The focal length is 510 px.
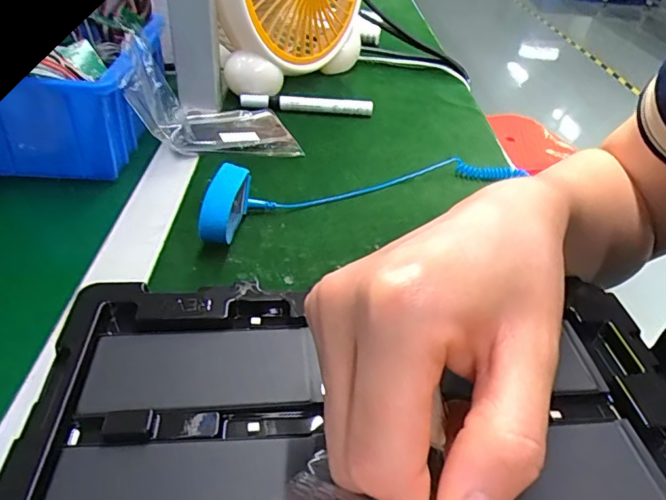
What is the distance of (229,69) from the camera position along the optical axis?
1.786 feet

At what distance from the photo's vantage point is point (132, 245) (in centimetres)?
35.2

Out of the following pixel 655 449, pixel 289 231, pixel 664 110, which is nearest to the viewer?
pixel 655 449

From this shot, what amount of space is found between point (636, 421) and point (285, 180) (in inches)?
12.13

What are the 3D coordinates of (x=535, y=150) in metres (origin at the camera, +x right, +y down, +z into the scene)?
(0.485, -0.239, 1.216)

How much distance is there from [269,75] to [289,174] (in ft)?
0.60

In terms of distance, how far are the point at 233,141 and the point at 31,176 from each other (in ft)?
0.55

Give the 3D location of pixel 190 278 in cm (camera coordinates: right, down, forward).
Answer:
(-9.3, 1.9, 33.4)

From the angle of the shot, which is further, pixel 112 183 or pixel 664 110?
pixel 112 183

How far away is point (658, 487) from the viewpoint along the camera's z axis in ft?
0.64

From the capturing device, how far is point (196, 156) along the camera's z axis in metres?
0.44

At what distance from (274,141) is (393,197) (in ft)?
0.42

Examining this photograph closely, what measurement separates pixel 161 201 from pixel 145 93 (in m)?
0.09

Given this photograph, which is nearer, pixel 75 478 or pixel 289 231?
pixel 75 478

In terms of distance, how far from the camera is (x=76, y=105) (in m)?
0.38

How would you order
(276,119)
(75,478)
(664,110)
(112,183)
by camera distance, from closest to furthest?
1. (75,478)
2. (664,110)
3. (112,183)
4. (276,119)

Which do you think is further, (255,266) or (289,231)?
(289,231)

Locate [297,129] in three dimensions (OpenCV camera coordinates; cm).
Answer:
(-3.6, -12.5, 52.7)

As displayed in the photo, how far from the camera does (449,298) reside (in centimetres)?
13.3

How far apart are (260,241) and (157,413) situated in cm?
18.4

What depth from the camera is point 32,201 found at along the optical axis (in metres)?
0.43

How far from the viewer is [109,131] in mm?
401

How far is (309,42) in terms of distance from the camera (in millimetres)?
636
